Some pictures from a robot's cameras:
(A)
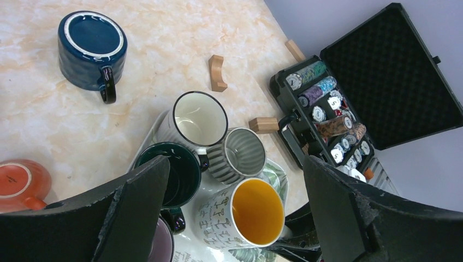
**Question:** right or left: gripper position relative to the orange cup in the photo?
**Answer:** Right

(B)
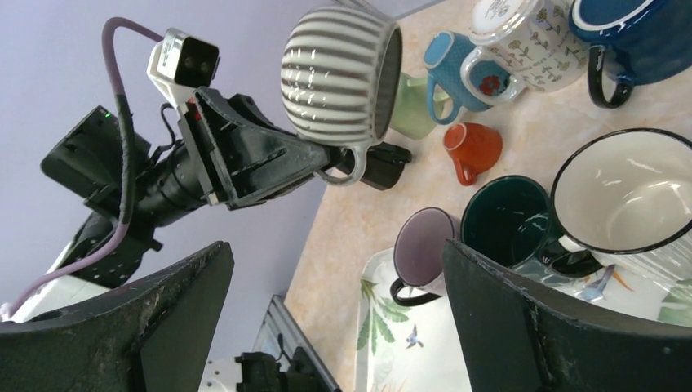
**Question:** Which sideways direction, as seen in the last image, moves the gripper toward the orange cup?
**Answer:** Right

